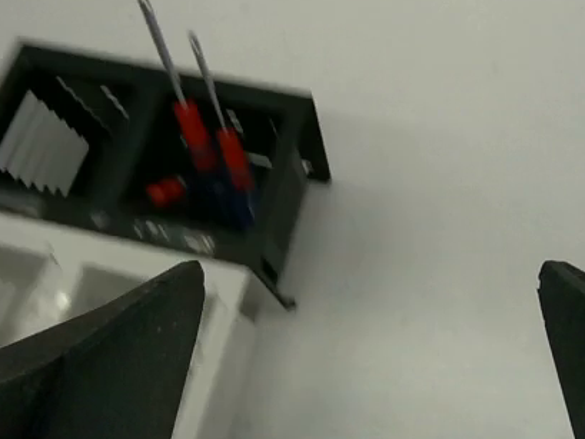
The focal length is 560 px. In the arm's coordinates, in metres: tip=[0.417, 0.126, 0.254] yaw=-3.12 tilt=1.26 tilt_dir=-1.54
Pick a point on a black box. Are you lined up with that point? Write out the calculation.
Black box: at (75, 135)
Where the gripper would land if lowered straight down: (382, 377)
Gap right in the picture ≈ -0.214 m
Gap up in the picture ≈ 0.158 m
Picture right, in the arm's axes = (cos(yaw), sin(yaw)) = (cos(-3.12), sin(-3.12)) = (-1.000, -0.022)
Picture up, in the arm's axes = (-sin(yaw), cos(yaw)) = (0.022, -1.000)
Move = gap right × picture right + gap up × picture up = -0.214 × (-1.000, -0.022) + 0.158 × (0.022, -1.000) = (0.217, -0.153) m
Goal = tip + move = (0.417, 0.126) + (0.217, -0.153) = (0.634, -0.027) m
Length of the move = √(0.217² + (-0.153)²) = 0.266 m
Lined up (within 0.02 m)? 0.266 ≥ 0.02, so no
